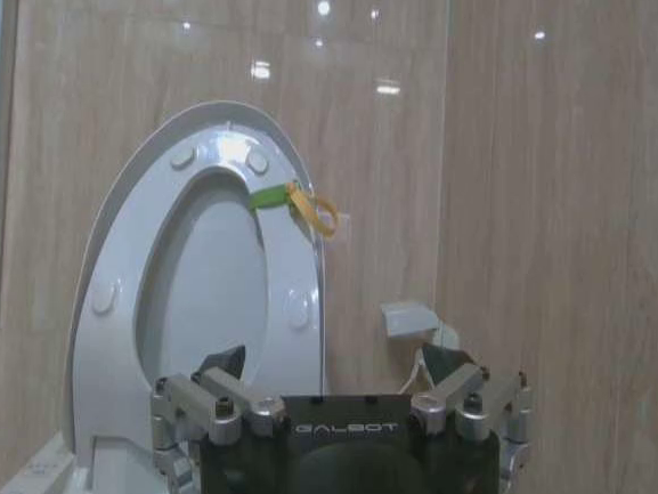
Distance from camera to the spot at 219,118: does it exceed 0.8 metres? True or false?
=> false
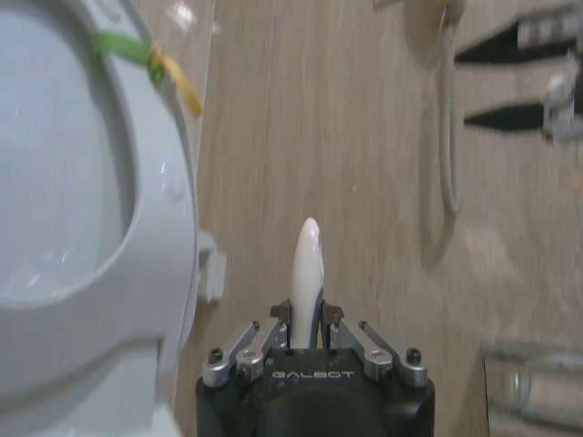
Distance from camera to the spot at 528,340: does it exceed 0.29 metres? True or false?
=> true
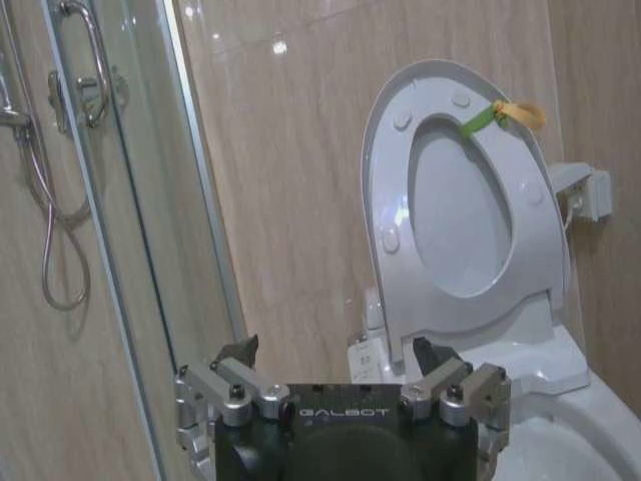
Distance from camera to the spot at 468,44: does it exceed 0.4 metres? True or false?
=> true
